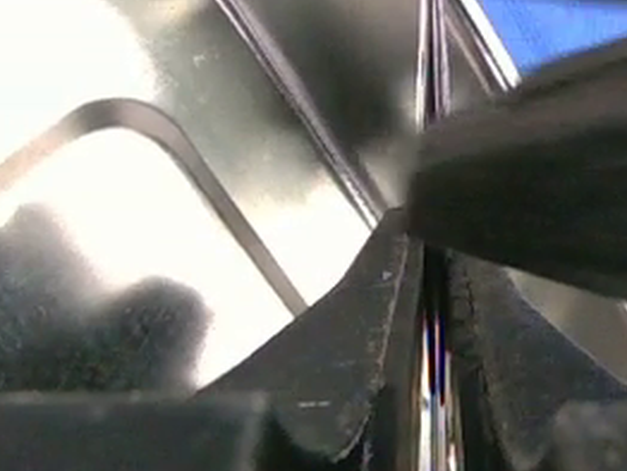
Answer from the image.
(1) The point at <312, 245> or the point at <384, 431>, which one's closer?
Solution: The point at <384, 431> is closer to the camera.
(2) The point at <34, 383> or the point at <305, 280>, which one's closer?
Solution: The point at <34, 383> is closer to the camera.
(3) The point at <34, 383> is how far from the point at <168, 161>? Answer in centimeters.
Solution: Best guess: 4.1 cm.
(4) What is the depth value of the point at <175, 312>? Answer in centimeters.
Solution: Close to 16.0 cm.
